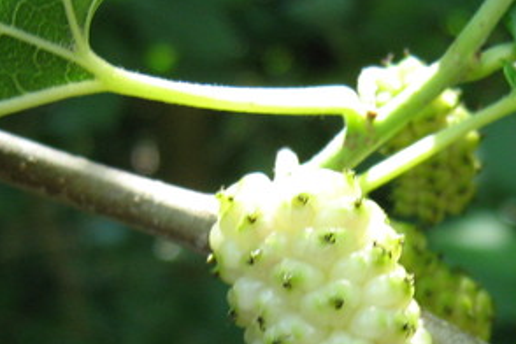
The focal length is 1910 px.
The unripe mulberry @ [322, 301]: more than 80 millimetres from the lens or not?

yes

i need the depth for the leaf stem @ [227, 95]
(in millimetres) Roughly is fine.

168 millimetres

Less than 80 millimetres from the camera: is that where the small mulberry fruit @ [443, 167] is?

no

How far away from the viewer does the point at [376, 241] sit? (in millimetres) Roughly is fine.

161 millimetres

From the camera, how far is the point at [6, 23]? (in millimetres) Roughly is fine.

166 millimetres

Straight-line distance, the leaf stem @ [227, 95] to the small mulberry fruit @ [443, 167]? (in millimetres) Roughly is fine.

30 millimetres

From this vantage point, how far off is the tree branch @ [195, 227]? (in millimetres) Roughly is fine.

174 millimetres

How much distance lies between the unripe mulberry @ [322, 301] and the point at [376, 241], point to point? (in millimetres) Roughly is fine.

8 millimetres

